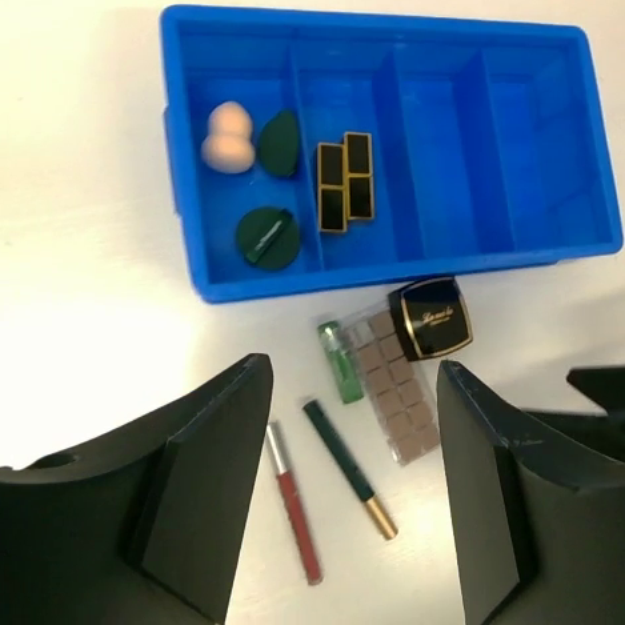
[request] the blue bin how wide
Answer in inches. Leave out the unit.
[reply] 7.7
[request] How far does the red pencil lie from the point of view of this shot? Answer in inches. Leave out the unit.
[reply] 16.1
